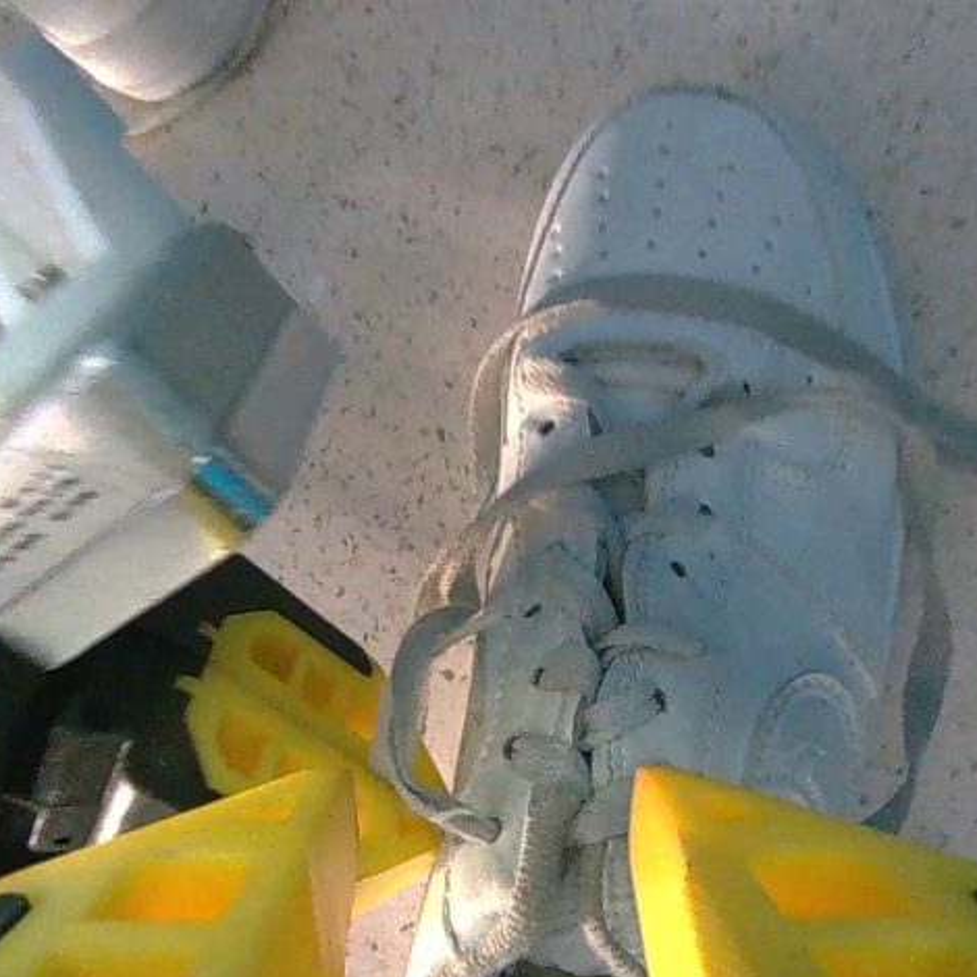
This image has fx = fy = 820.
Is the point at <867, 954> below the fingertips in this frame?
yes
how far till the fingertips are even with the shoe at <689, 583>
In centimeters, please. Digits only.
6.4
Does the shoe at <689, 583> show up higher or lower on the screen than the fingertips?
higher
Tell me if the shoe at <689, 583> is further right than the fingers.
yes
